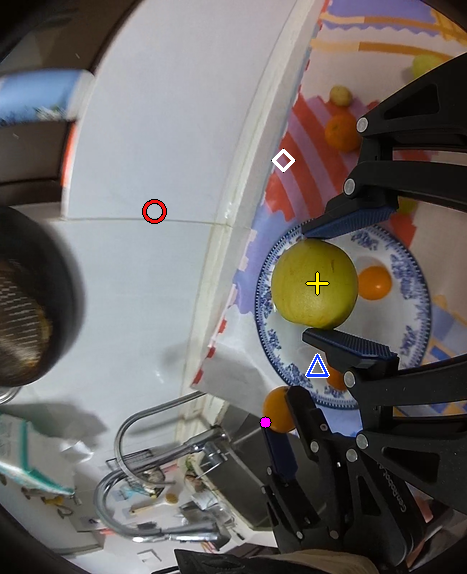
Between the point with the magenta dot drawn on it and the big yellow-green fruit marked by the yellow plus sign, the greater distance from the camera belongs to the point with the magenta dot drawn on it.
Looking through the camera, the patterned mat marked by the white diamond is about 25.2 cm away.
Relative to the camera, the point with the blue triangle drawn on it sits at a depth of 24.8 cm.
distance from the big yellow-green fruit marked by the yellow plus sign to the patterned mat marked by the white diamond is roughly 22.0 cm
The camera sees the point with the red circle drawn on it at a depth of 21.9 cm.
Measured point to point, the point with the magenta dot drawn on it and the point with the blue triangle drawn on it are 12.1 cm apart.
